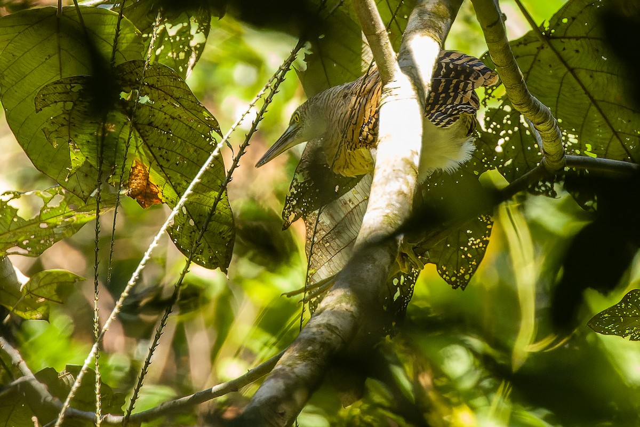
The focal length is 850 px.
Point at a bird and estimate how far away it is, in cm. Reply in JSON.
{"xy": [361, 119], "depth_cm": 133.5}
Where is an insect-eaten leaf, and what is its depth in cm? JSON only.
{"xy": [154, 151], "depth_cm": 122.5}
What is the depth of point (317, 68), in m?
1.44
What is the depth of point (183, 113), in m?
1.21
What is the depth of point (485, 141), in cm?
142.4
